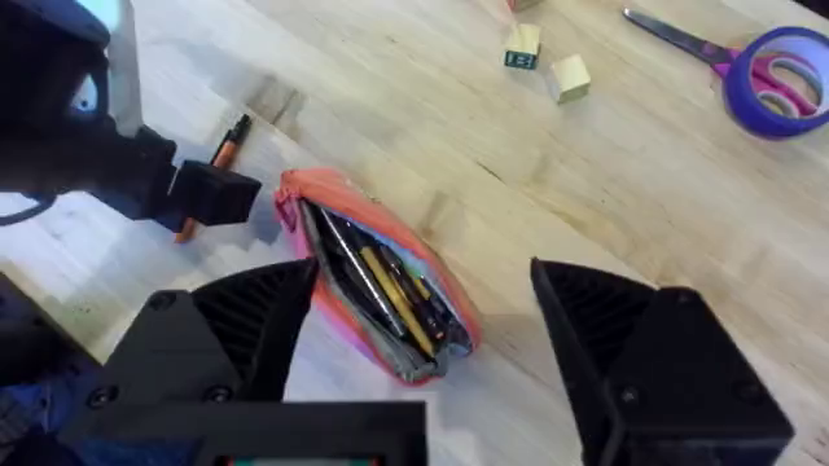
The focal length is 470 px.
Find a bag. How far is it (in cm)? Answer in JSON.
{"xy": [390, 295], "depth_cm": 40.7}
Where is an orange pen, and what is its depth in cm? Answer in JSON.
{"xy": [235, 137], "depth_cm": 48.6}
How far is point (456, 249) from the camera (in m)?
0.451
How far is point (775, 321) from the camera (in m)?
0.415
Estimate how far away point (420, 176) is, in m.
0.467
